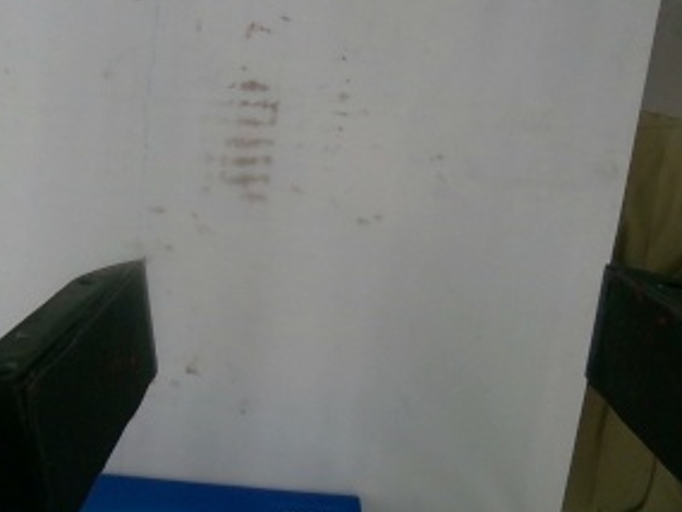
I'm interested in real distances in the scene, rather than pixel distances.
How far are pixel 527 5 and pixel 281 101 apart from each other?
161 millimetres

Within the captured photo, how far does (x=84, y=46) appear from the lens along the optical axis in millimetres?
299

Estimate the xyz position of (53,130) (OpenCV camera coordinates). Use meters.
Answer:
(-0.173, -0.076, 0.303)

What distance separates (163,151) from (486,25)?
21.1cm

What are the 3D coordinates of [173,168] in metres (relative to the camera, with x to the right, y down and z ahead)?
(-0.102, -0.053, 0.311)

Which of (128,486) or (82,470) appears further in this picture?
(128,486)

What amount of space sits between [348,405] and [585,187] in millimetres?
204

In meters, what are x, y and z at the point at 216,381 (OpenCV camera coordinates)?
(-0.079, 0.080, 0.327)

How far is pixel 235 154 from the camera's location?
31.3cm

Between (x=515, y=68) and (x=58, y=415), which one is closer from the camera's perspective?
(x=58, y=415)

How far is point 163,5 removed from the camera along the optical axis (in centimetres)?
30.0

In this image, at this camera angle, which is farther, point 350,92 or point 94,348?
point 350,92

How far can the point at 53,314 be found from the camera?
74 mm

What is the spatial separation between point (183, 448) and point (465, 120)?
274 mm

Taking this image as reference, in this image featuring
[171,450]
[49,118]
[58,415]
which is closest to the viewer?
[58,415]

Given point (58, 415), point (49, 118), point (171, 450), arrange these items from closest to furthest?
1. point (58, 415)
2. point (49, 118)
3. point (171, 450)

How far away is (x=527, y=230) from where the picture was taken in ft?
1.091

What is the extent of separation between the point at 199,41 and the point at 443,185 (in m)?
0.172

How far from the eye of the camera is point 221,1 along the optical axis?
0.994ft

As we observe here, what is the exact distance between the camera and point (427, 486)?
1.129ft

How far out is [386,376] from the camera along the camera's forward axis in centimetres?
33.5

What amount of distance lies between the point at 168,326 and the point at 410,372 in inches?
6.15

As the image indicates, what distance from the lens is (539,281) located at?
0.337 metres
